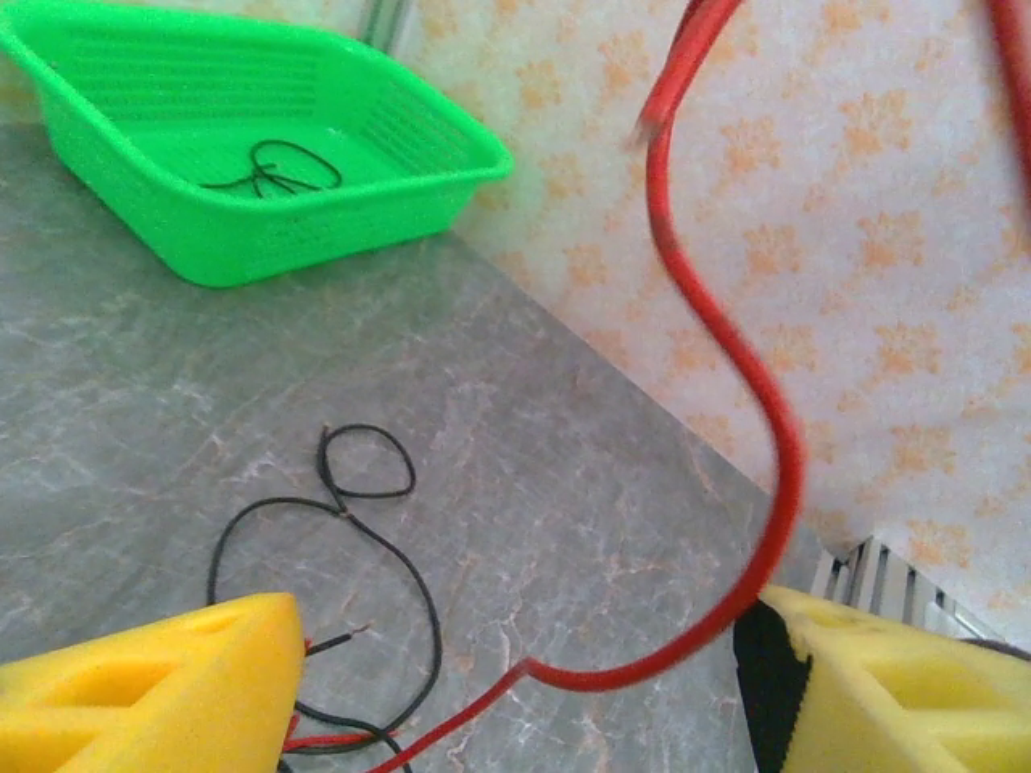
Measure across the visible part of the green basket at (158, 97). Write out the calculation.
Actual size ≈ 34.4 cm
Edge pixels: (49, 133), (497, 178)
Size in the image = √((497 − 49)² + (178 − 133)²) = 450 px
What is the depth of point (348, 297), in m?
0.522
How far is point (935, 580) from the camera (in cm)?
58.6
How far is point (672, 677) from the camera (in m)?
0.391
